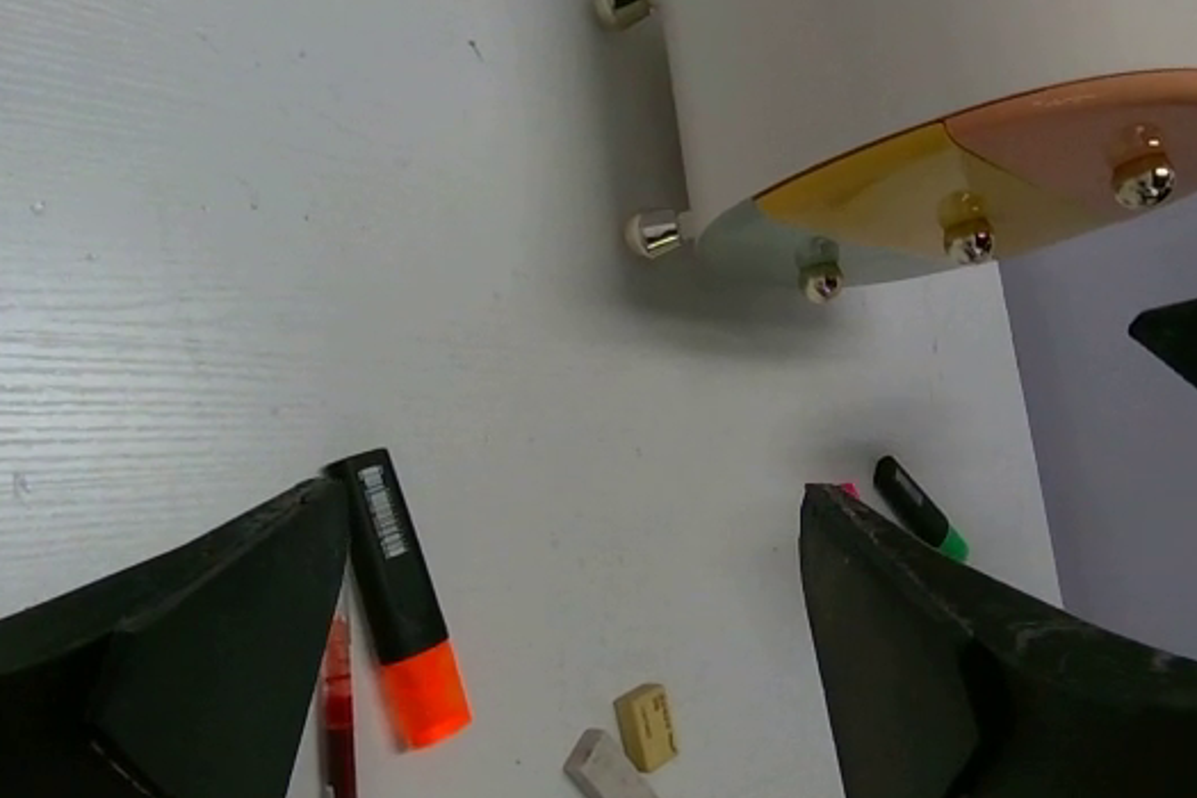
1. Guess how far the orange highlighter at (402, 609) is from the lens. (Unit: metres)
Approximately 0.312 metres.
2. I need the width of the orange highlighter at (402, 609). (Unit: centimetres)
Just about 2.4 centimetres.
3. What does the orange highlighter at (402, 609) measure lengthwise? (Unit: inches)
Roughly 4.1 inches.
